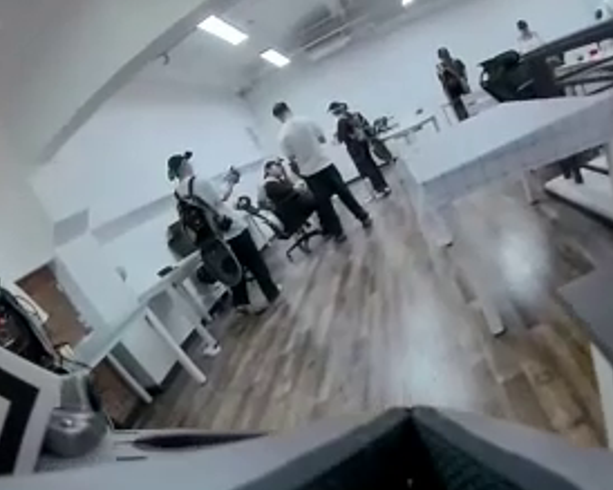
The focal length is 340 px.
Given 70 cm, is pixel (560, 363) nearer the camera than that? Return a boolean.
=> false
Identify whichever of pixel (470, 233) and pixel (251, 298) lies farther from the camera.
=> pixel (251, 298)
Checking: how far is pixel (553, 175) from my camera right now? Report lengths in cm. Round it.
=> 205 cm
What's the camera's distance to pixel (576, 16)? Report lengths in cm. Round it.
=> 361 cm
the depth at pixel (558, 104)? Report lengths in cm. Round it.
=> 106 cm
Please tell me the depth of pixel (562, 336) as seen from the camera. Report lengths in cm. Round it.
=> 99 cm
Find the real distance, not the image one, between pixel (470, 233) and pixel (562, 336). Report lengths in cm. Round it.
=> 125 cm
